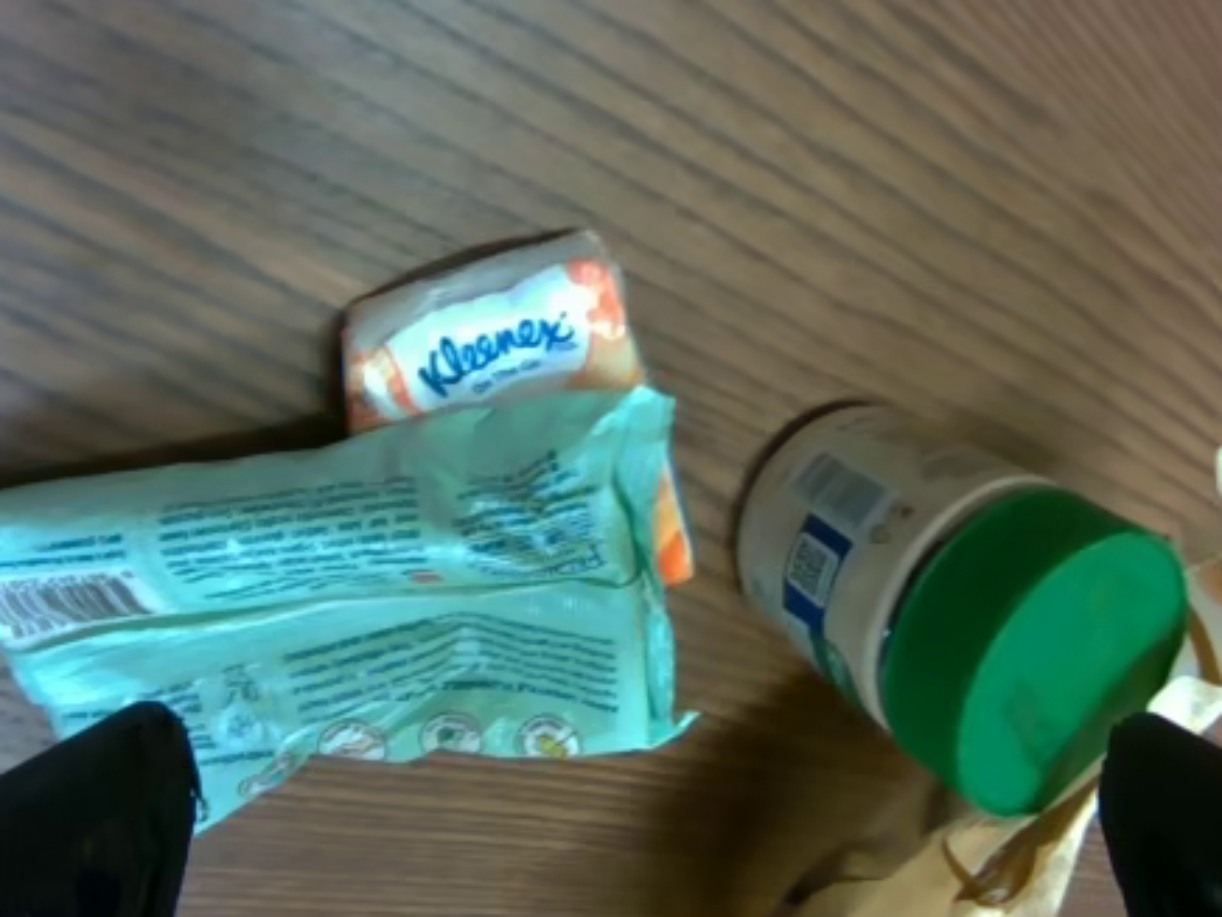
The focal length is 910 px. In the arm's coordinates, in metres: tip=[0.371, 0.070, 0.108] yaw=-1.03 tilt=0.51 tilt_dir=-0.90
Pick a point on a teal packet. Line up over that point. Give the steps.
Teal packet: pixel (379, 595)
Spot straight below the gripper: (473, 507)
Offset right in the picture ≈ -0.015 m
Offset up in the picture ≈ -0.017 m
Picture right, in the arm's axes = (cos(yaw), sin(yaw)) = (cos(-1.03), sin(-1.03)) = (0.515, -0.857)
Picture up, in the arm's axes = (-sin(yaw), cos(yaw)) = (0.857, 0.515)
Move = offset right × picture right + offset up × picture up = -0.015 × (0.515, -0.857) + (-0.017) × (0.857, 0.515) = (-0.022, 0.004) m
New position = tip + move = (0.371, 0.070) + (-0.022, 0.004) = (0.349, 0.074) m
Length of the move = √((-0.022)² + 0.004²) = 0.022 m
Lined up before the move (within 0.02 m)? 0.022 ≥ 0.02, so no
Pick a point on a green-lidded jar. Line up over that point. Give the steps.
Green-lidded jar: pixel (976, 598)
Spot straight below the gripper: (473, 507)
Offset right in the picture ≈ 0.086 m
Offset up in the picture ≈ -0.026 m
Picture right, in the arm's axes = (cos(yaw), sin(yaw)) = (cos(-1.03), sin(-1.03)) = (0.515, -0.857)
Picture up, in the arm's axes = (-sin(yaw), cos(yaw)) = (0.857, 0.515)
Move = offset right × picture right + offset up × picture up = 0.086 × (0.515, -0.857) + (-0.026) × (0.857, 0.515) = (0.022, -0.087) m
New position = tip + move = (0.371, 0.070) + (0.022, -0.087) = (0.393, -0.017) m
Length of the move = √(0.022² + (-0.087)²) = 0.090 m
Lined up before the move (within 0.02 m)? 0.090 ≥ 0.02, so no
